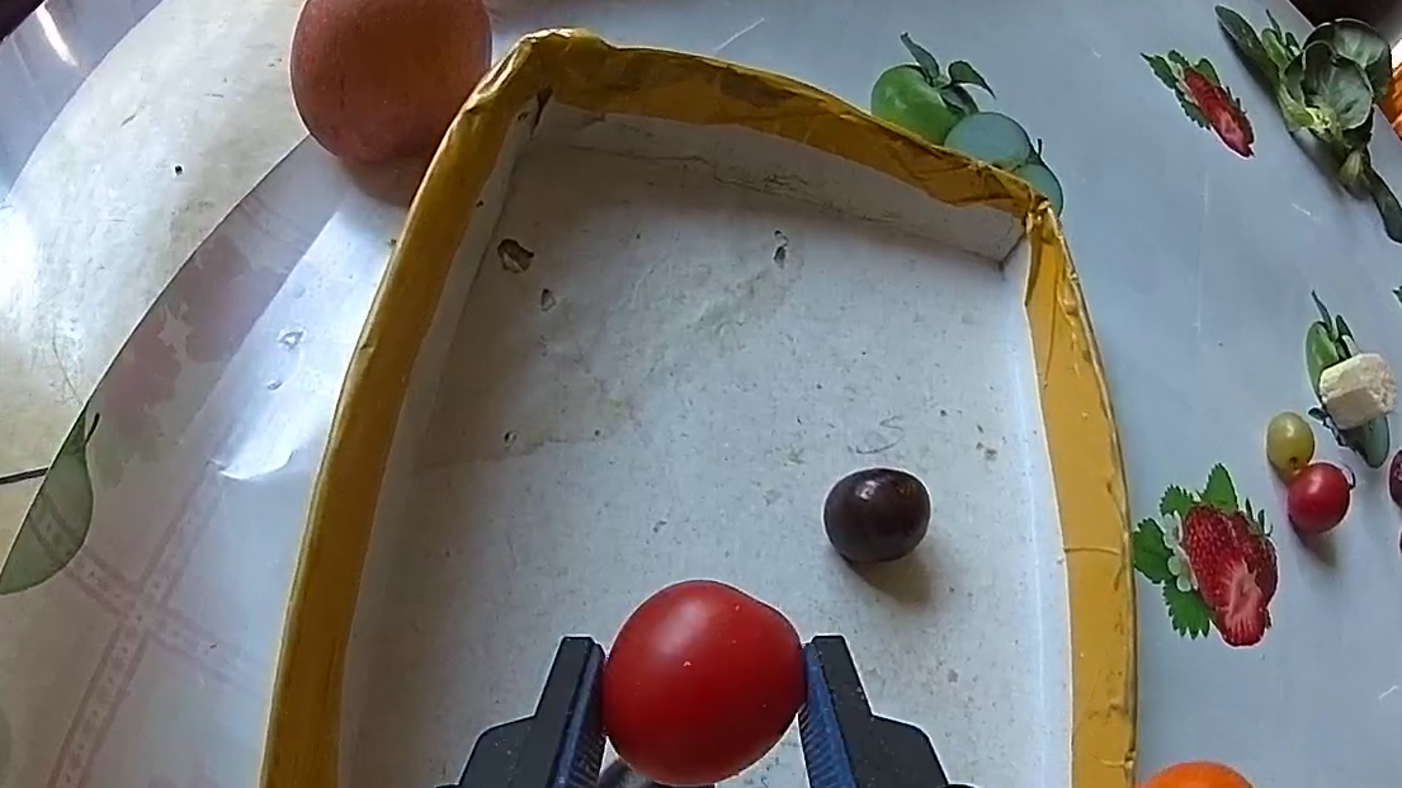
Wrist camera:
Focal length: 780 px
<question>Quick one: the red tomato @ <699, 688> narrower than 2 inches? Write 1 for yes and 0 for no.</question>
<answer>1</answer>
<question>What horizontal direction, left or right, takes the tray @ <671, 292> to the large apple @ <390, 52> in this picture?</question>
<answer>left</answer>
<question>Can you tell whether the red tomato @ <699, 688> is farther from the camera or closer to it than the large apple?</question>
<answer>closer</answer>
<question>Could you check if the red tomato @ <699, 688> is to the left or right of the large apple in this image?</question>
<answer>right</answer>
<question>camera-relative depth of the red tomato @ <699, 688> versus the tray @ <671, 292>: farther or closer?</question>
<answer>closer</answer>
<question>In image coordinates, must the red tomato @ <699, 688> move up or down to reach the tray @ <671, 292>?</question>
<answer>up</answer>
<question>To head to the large apple, should the red tomato @ <699, 688> move down or up in the image?</question>
<answer>up</answer>
